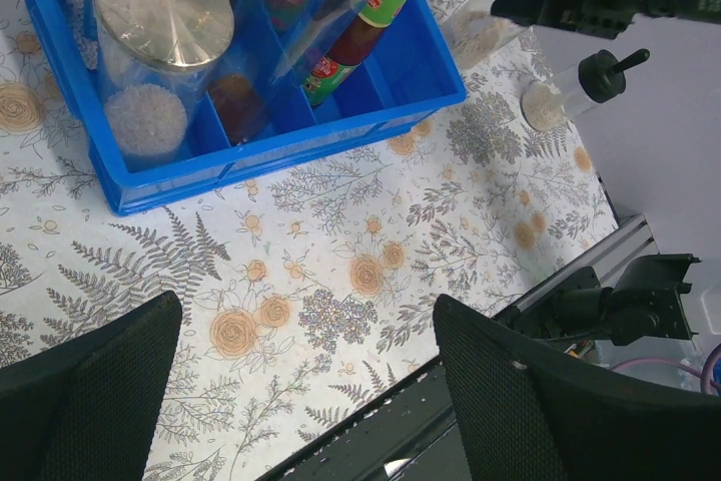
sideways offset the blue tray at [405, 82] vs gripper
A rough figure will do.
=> Right by 10 cm
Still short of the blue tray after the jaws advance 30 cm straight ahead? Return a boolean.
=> True
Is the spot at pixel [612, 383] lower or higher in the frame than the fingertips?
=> Lower
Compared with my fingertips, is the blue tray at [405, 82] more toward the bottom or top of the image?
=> Top
